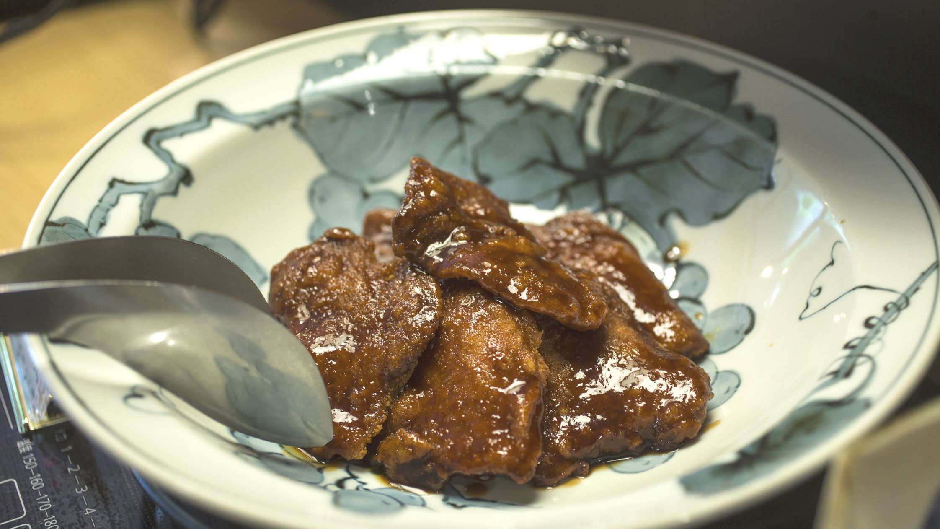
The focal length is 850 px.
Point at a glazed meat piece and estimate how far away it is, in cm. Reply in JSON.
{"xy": [355, 328], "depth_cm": 24.4}
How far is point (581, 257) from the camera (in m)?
0.284
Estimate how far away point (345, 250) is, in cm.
26.7
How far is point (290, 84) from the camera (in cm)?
32.2
